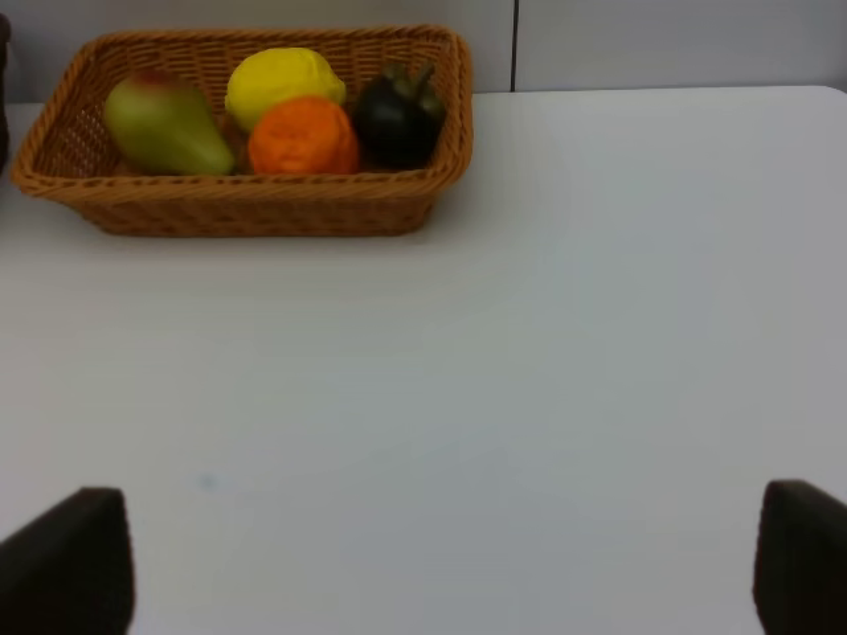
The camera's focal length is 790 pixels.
[INFO] longest extent of the tan basket at x=69, y=162: 293 mm
[INFO] distance camera to the tan basket at x=69, y=162: 553 mm
